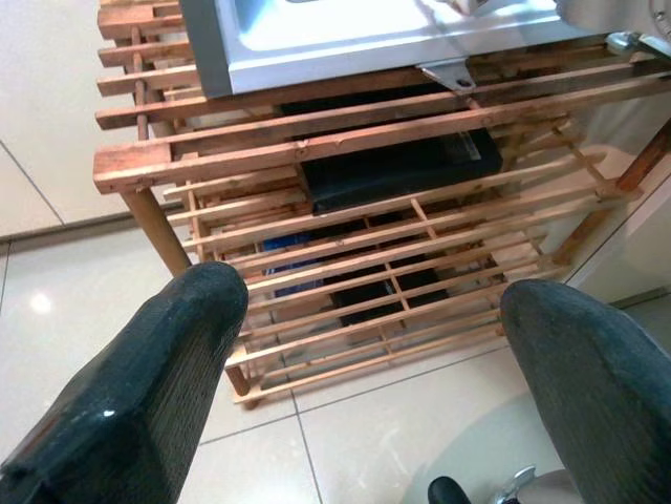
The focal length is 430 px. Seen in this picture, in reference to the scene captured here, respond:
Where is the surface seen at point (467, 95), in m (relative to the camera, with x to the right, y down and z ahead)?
(0.105, -0.134, 0.349)

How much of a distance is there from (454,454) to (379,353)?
0.729 ft

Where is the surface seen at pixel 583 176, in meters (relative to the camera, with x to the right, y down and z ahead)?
(0.327, -0.107, 0.563)

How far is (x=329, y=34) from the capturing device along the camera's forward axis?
1.055ft

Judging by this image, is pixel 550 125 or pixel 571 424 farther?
pixel 550 125

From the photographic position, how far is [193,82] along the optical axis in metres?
0.36

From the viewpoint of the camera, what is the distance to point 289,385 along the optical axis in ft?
2.53

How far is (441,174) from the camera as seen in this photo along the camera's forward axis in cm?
50.5

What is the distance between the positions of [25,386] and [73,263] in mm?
268

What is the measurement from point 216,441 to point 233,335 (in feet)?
2.48

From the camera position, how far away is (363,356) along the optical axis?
83.4cm

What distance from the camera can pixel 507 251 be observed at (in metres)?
0.74

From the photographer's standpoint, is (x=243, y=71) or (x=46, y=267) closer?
(x=243, y=71)

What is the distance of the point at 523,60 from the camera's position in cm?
38.6

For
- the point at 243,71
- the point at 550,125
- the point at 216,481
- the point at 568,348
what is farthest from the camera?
the point at 216,481

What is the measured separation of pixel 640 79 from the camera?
367mm

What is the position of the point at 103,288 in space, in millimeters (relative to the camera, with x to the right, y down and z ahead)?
(-505, 67, 893)

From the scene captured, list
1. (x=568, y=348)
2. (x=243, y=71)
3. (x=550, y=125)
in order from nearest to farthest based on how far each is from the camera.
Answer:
1. (x=568, y=348)
2. (x=243, y=71)
3. (x=550, y=125)

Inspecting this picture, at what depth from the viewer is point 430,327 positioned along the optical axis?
2.813 ft

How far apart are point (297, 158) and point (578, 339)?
265 mm

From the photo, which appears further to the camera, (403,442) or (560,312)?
(403,442)

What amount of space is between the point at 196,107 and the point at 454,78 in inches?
8.29

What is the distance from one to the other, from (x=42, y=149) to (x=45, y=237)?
0.955ft
